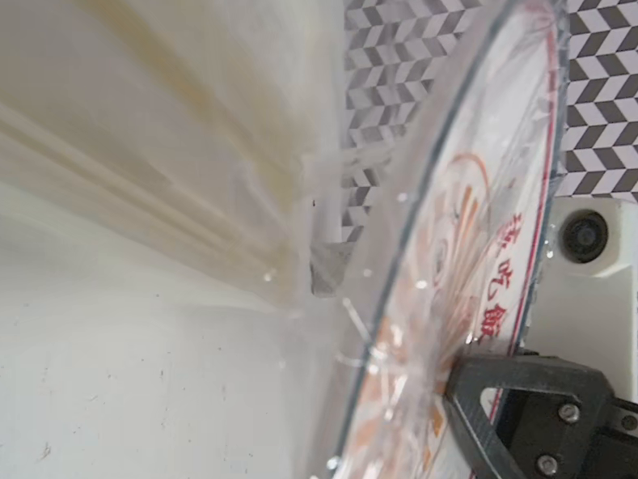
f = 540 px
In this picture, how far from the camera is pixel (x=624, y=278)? 23.9 cm
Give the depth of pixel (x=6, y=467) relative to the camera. 22.5 cm
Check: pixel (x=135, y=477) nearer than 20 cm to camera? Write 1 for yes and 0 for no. 0
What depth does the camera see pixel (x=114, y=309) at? 30.9 cm
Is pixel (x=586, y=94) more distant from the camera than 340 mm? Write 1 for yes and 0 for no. 1
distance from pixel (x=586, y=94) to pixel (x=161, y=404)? 63.1 cm
